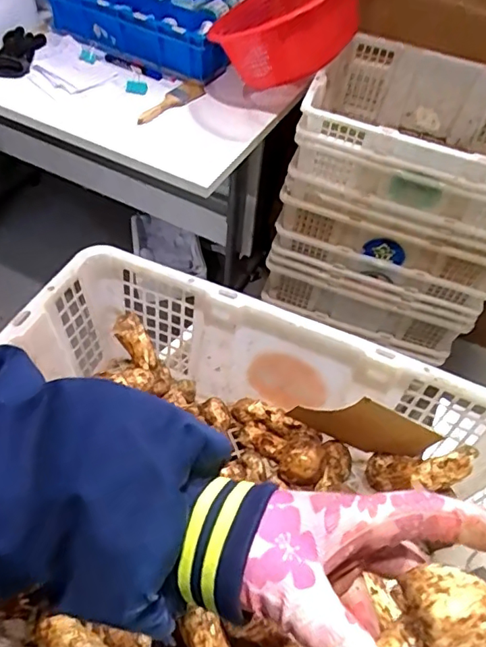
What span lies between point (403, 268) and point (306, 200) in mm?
248

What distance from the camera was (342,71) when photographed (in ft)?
3.757

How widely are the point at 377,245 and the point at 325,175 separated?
18.2 cm

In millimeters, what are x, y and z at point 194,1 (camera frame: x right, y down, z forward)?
(-119, -796, 1286)

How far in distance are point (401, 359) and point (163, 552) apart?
1.070ft

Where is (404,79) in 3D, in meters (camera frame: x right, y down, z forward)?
(0.352, -0.530, 1.132)

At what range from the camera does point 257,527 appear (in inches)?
9.25

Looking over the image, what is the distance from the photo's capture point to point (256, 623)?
0.409 meters

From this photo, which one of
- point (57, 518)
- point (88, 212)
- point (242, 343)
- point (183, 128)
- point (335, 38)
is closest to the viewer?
point (57, 518)

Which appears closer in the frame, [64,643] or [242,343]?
[64,643]

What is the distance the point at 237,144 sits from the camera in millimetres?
1198

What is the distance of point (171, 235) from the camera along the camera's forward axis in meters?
1.849

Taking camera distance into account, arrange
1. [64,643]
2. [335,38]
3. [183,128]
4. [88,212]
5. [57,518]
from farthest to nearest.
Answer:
1. [88,212]
2. [183,128]
3. [335,38]
4. [64,643]
5. [57,518]

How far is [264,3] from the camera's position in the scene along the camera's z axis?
46.03 inches

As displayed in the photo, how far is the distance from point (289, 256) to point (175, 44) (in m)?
0.521

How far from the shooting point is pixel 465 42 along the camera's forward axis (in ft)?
3.884

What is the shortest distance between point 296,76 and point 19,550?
42.89 inches

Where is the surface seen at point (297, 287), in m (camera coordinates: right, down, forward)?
(0.130, -0.085, 1.239)

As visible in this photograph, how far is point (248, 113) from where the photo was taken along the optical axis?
113.5cm

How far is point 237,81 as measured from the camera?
118.6 centimetres

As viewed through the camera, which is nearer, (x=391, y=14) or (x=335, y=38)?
(x=335, y=38)

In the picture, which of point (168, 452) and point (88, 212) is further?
point (88, 212)

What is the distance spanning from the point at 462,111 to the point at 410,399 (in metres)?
0.856
